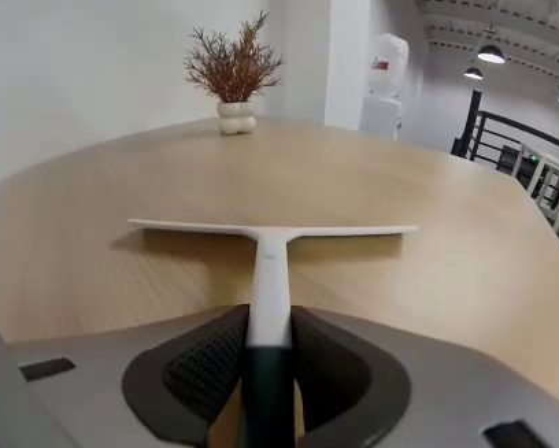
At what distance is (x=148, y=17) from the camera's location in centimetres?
38.8

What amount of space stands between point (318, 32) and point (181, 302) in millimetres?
1110

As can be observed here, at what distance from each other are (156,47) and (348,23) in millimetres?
925

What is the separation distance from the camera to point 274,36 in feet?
2.498

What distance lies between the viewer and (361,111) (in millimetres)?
1274

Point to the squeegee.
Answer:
(267, 258)

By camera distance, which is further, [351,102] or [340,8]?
[351,102]

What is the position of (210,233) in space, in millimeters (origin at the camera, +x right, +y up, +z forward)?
(-62, -9, 181)

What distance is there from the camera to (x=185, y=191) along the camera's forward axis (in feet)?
0.812

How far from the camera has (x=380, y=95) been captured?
128.7cm

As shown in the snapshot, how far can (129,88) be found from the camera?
0.484 meters

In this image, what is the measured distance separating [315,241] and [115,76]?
75.5 cm

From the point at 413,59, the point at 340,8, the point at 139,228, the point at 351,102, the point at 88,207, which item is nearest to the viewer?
the point at 139,228

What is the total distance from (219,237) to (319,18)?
1.069 meters

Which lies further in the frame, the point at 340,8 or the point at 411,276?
the point at 340,8

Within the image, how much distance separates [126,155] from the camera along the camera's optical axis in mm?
377

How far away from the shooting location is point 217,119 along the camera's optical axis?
70.6 centimetres

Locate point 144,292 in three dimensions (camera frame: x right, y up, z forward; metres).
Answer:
(-0.092, -0.050, 0.126)
